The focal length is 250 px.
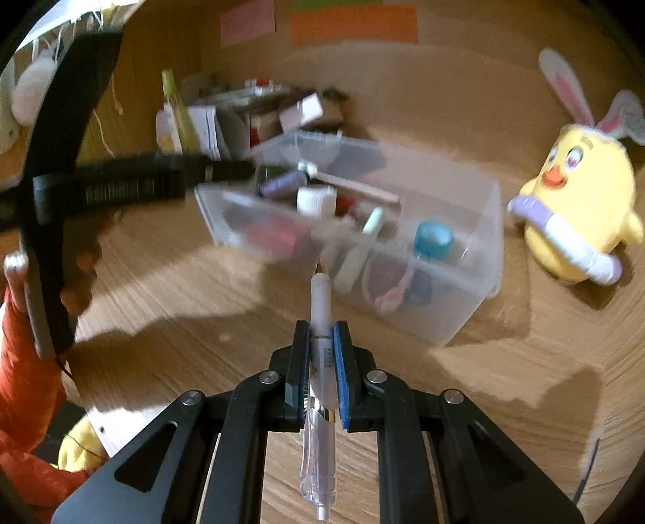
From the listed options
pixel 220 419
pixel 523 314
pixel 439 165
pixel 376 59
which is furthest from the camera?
pixel 376 59

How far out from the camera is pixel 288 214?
0.16 m

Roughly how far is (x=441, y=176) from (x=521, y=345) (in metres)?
0.18

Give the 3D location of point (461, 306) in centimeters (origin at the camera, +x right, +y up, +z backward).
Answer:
(8.3, -2.2, -12.6)

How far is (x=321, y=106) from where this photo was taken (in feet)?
0.96

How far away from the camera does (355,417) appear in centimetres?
6.3

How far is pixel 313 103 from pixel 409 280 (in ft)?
0.94

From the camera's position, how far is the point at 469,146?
0.903 feet

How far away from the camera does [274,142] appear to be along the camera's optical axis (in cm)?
27.1

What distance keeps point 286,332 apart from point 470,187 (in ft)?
0.74

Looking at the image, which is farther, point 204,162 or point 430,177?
point 430,177

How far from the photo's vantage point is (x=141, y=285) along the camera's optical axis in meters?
0.23

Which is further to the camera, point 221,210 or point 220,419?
point 221,210

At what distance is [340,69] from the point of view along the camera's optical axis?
0.959 ft

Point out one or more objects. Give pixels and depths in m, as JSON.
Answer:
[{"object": "pen", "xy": [321, 319], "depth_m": 0.124}, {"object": "tabletop", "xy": [169, 306], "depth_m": 0.205}, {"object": "bin", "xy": [464, 282], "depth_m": 0.113}]

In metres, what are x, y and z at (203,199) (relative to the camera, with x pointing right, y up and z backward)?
(-0.110, 0.066, -0.216)

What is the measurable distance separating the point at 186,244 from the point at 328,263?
0.630 feet

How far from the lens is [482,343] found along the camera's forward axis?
0.521 feet
